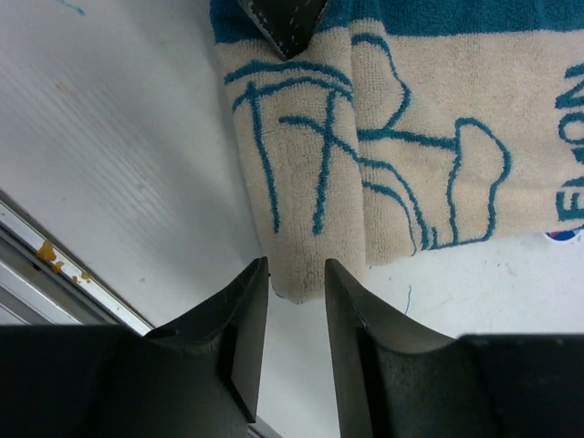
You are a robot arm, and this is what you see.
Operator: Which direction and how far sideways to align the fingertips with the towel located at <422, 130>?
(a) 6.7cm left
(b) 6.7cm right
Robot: (b)
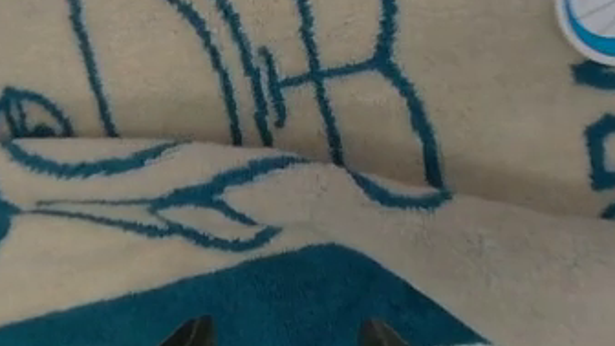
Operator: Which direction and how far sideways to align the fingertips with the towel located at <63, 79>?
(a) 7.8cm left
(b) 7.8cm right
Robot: (a)
